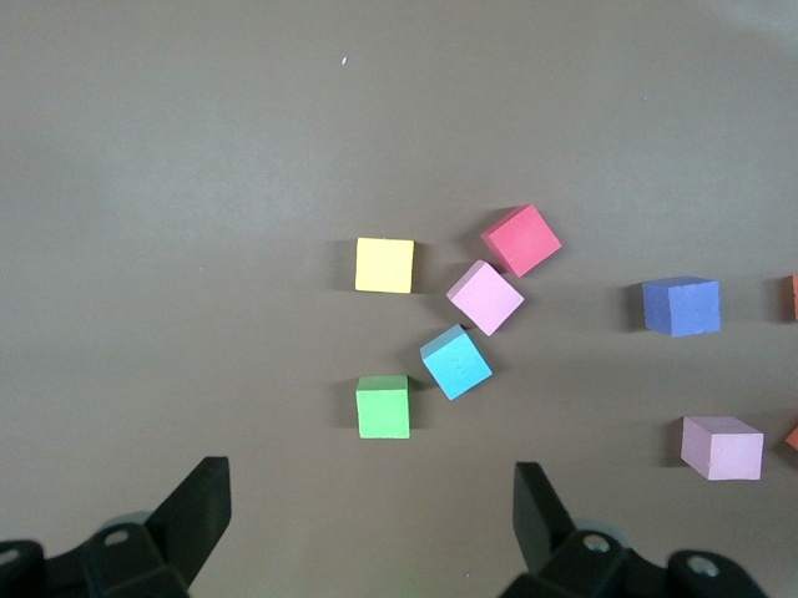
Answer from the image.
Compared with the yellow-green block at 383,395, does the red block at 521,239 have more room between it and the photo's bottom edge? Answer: Yes
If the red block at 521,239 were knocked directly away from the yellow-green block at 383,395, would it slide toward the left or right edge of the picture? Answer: Right
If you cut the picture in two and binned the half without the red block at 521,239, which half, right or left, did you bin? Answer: Left
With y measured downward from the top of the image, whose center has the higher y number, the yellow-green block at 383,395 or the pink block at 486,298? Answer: The yellow-green block
